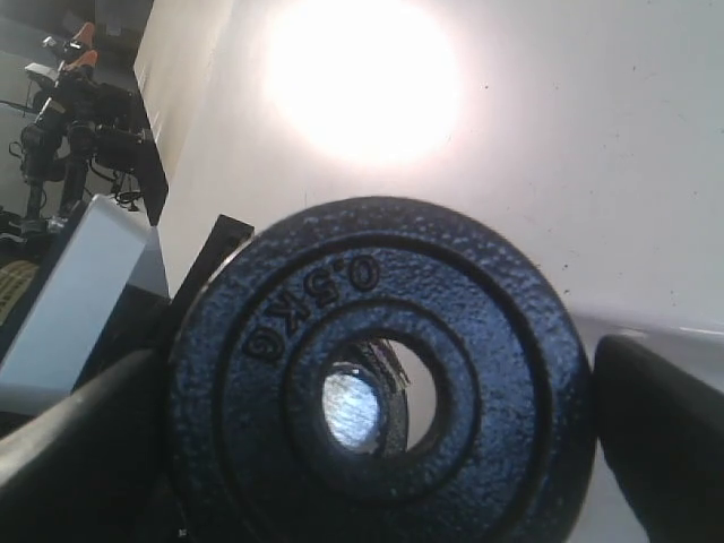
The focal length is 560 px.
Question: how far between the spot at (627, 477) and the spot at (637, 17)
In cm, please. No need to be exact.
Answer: ~20 centimeters

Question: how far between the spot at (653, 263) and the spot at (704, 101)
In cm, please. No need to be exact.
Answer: ~6 centimeters

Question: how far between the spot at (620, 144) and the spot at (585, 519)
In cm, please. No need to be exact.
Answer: ~14 centimeters

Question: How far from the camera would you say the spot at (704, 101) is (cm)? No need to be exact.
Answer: It's 20 centimeters away.

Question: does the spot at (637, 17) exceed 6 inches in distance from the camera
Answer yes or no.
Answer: yes

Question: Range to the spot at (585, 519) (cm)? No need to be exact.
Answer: 20 centimeters.

